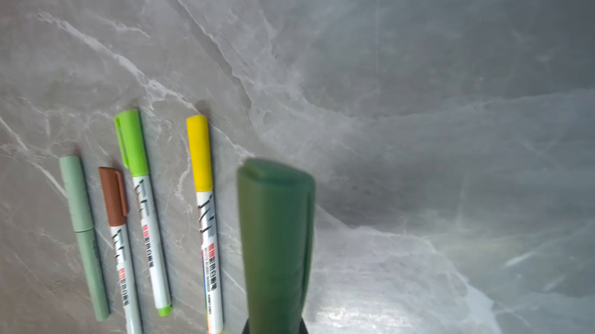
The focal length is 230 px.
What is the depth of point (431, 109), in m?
0.10
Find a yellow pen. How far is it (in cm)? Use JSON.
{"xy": [197, 123], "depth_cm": 13.6}
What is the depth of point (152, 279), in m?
0.17
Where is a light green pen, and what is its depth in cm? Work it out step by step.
Position in the image: (128, 123)
Edges: (125, 111), (164, 316)
Size in the image = sqrt((164 - 125)^2 + (316 - 111)^2) = 209 px
Actual size ≈ 14.1 cm
Distance = focal length * actual size / size in the image = 230 * 14.1 / 209 = 15.5 cm
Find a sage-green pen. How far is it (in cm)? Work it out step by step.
Position in the image: (71, 163)
Edges: (69, 155), (103, 320)
Size in the image = sqrt((103 - 69)^2 + (320 - 155)^2) = 168 px
Actual size ≈ 13.8 cm
Distance = focal length * actual size / size in the image = 230 * 13.8 / 168 = 18.9 cm
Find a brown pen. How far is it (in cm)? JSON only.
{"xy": [112, 181], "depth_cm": 17.4}
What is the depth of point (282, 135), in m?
0.13
